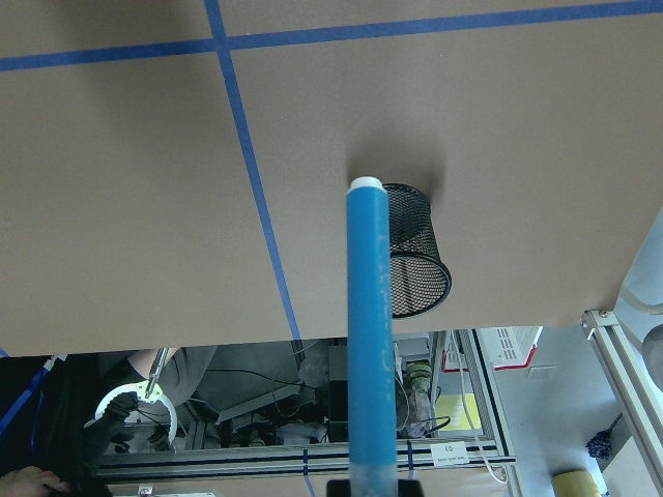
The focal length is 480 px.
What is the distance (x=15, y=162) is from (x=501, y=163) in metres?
0.446

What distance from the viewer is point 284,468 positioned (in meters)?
1.122

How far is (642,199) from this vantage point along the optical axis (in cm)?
47.7

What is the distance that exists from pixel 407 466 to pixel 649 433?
696mm

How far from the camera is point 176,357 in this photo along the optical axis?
3.704 feet

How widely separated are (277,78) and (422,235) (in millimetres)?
182

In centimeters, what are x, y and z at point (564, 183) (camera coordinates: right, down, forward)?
(22.5, -6.1, 46.2)

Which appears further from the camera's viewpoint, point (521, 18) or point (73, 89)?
point (73, 89)

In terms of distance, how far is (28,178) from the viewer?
44.7cm

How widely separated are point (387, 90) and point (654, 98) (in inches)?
8.79

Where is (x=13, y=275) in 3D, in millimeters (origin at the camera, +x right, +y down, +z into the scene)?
(-365, 34, 547)

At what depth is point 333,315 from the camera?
2.008ft

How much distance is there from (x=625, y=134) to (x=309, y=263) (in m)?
0.332

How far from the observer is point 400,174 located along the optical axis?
45.4cm

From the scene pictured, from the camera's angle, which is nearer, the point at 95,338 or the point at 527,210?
the point at 527,210

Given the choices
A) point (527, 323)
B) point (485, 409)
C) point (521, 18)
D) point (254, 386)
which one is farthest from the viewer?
point (254, 386)

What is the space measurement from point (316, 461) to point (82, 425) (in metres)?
0.521

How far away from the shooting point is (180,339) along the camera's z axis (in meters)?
0.645

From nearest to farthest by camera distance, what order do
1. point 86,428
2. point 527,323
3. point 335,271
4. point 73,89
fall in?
point 73,89
point 335,271
point 527,323
point 86,428

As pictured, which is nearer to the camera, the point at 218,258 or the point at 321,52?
the point at 321,52

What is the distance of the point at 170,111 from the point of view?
15.71 inches

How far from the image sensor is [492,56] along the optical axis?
369mm

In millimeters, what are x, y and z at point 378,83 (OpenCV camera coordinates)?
(38, -132, 385)
